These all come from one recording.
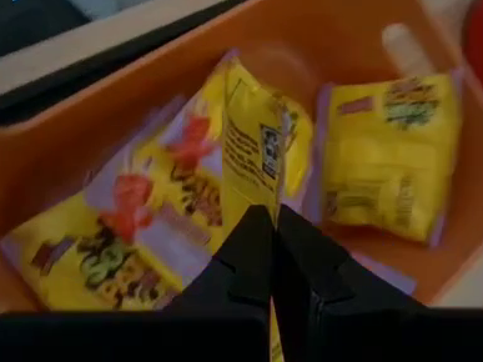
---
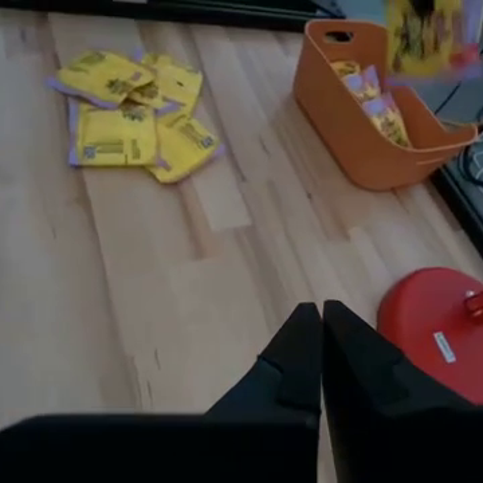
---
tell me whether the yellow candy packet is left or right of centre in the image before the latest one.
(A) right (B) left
A
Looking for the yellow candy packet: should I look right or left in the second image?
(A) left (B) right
A
